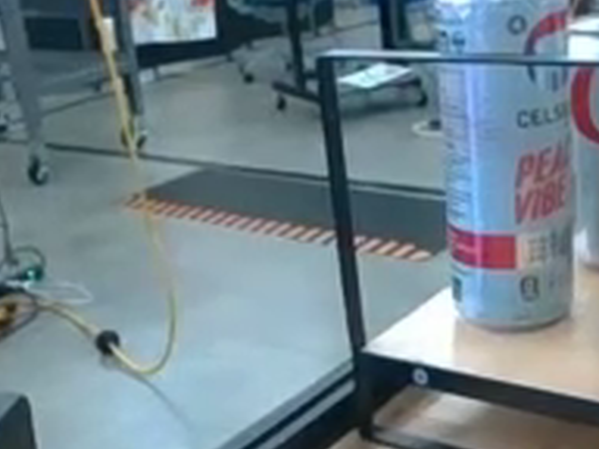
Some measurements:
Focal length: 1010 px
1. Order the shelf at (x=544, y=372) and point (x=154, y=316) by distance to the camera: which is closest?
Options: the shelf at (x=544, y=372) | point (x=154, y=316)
the shelf at (x=544, y=372)
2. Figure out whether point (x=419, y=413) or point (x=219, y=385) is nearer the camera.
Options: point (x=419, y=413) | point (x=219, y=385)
point (x=419, y=413)
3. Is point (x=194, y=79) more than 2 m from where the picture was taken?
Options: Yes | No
Yes
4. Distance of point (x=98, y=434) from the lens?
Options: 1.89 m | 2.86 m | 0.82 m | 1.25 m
1.89 m
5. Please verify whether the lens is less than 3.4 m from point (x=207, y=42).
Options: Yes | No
No
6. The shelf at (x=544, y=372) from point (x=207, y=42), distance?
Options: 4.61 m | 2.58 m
4.61 m
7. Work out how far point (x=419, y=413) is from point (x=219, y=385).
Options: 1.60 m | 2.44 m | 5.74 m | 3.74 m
1.60 m
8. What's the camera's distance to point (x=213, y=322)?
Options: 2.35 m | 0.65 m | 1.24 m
2.35 m
